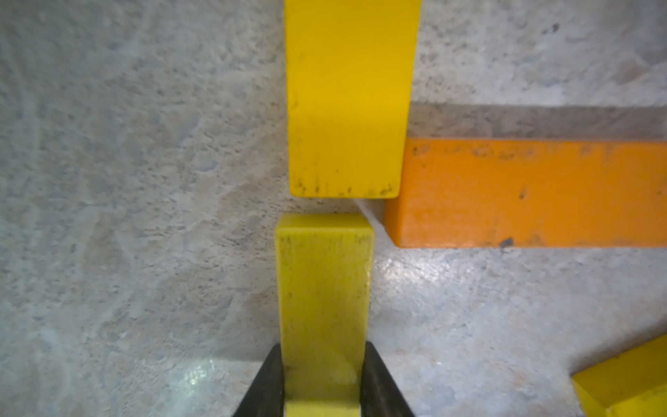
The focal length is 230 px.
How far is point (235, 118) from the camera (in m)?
0.065
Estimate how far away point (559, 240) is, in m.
0.066
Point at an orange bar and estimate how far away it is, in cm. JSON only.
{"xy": [523, 195], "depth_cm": 6.2}
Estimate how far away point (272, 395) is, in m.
0.069
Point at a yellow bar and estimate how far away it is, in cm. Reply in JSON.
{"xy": [322, 289], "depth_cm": 7.0}
